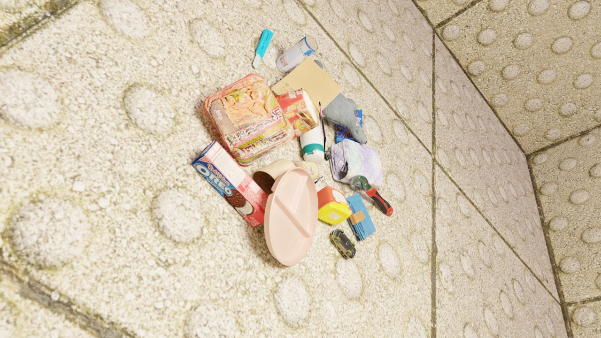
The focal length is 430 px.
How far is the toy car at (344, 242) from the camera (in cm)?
117.3
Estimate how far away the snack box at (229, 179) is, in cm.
95.5
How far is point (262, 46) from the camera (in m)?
1.28
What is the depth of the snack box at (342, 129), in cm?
142.5
